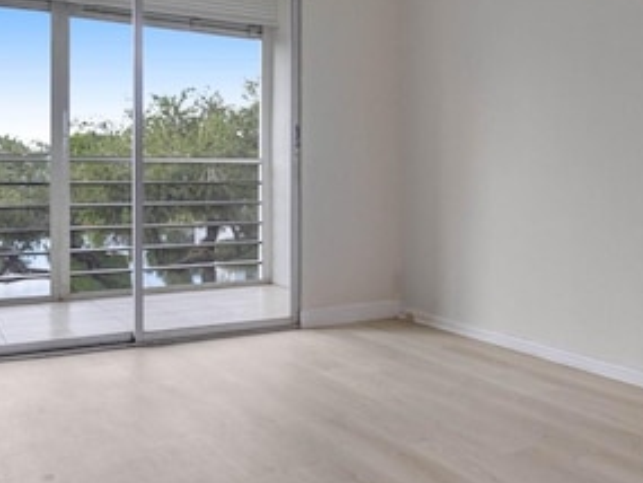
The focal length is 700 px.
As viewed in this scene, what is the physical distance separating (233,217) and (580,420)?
113 inches

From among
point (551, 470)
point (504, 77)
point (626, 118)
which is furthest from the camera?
point (504, 77)

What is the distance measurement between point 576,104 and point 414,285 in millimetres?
1689

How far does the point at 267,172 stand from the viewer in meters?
4.96

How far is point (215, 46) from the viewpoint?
15.0 ft

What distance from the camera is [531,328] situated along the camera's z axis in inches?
148

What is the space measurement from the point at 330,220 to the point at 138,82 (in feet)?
4.78

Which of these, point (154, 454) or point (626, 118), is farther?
point (626, 118)

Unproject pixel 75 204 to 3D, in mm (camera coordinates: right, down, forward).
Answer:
(-1769, -279, 4975)

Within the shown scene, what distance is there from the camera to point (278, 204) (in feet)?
16.1

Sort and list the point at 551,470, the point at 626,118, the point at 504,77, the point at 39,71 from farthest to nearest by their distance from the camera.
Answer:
the point at 39,71
the point at 504,77
the point at 626,118
the point at 551,470

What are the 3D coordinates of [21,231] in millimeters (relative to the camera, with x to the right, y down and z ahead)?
(-2127, -84, 4918)

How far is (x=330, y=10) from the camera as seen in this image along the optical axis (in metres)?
4.34

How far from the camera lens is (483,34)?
394cm

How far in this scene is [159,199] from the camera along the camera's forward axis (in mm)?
4472

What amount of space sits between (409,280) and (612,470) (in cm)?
246

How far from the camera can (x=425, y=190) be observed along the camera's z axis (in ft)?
14.7

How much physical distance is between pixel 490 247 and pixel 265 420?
1845 mm

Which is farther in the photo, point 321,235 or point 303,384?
point 321,235

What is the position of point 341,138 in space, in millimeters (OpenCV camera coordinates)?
(129, -672, 4453)

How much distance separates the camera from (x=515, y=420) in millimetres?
2743

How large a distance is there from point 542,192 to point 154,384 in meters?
2.16

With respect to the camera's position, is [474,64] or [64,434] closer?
[64,434]
